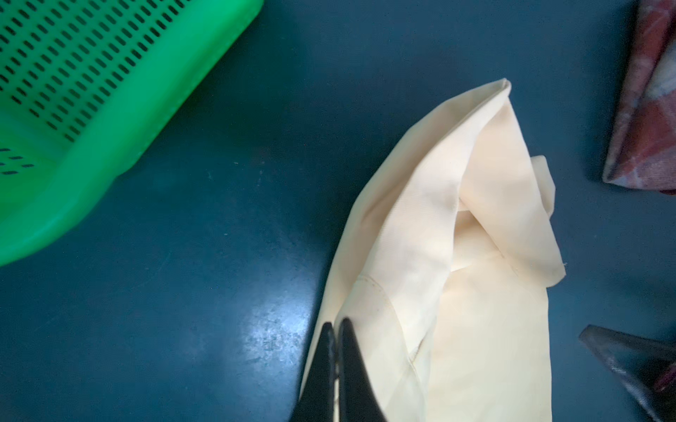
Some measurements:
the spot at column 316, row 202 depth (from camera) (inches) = 8
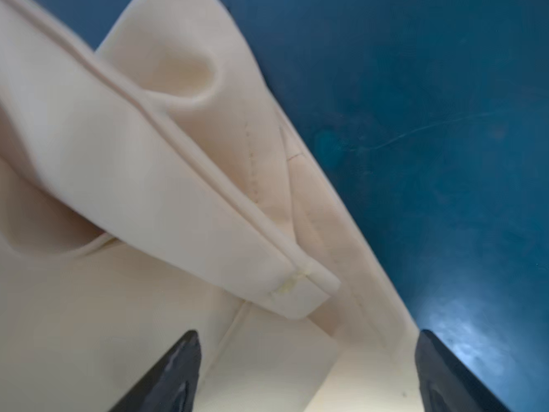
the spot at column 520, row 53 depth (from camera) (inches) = 4
